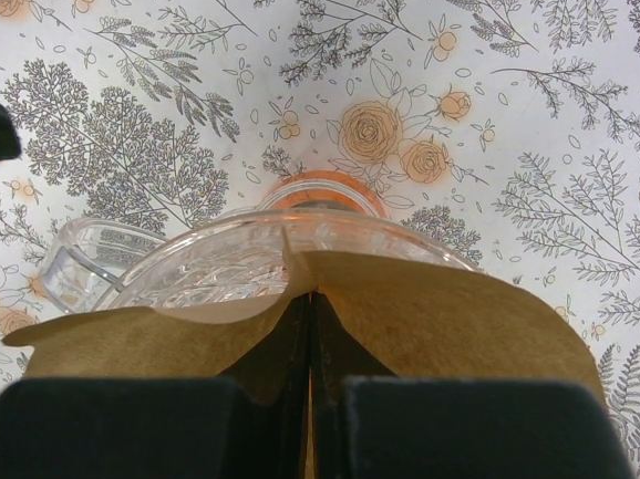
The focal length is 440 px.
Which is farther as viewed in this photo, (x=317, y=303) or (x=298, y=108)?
(x=298, y=108)

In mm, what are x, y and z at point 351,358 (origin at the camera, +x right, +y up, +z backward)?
(6, -24, -87)

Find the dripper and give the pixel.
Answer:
[231,256]

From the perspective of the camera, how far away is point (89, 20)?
264 mm

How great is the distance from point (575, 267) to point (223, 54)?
27.5cm

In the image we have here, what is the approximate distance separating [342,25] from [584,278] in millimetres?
236

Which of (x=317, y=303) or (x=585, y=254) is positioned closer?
(x=317, y=303)

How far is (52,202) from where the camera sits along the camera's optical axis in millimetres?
288

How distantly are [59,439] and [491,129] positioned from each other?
0.967ft

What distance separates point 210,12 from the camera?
0.865 feet

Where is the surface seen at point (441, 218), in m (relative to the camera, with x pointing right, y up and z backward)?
(0.082, 0.014, -0.294)

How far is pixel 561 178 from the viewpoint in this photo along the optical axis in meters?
0.289

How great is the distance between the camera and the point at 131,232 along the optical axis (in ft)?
0.952

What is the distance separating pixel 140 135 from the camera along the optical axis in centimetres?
27.9

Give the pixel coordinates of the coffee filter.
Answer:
(453, 322)

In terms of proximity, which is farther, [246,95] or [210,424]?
[246,95]

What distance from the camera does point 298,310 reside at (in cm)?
12.1

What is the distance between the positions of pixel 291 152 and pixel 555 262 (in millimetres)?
196

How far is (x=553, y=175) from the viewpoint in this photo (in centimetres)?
28.8
